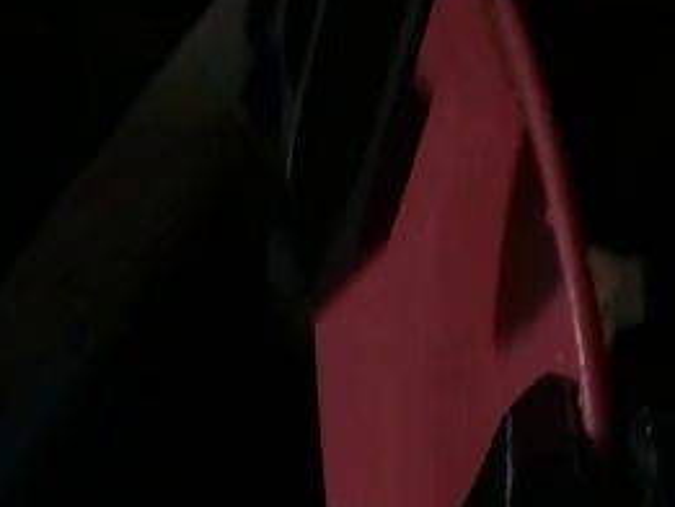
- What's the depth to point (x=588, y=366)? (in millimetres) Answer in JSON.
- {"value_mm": 93}
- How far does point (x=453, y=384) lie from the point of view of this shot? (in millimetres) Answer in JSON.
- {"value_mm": 152}
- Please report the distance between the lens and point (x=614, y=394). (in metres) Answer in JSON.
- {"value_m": 0.090}
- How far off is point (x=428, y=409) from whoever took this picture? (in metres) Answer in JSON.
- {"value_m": 0.160}
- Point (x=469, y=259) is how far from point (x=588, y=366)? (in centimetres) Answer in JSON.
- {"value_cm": 5.0}
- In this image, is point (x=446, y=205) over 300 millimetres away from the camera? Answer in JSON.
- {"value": false}
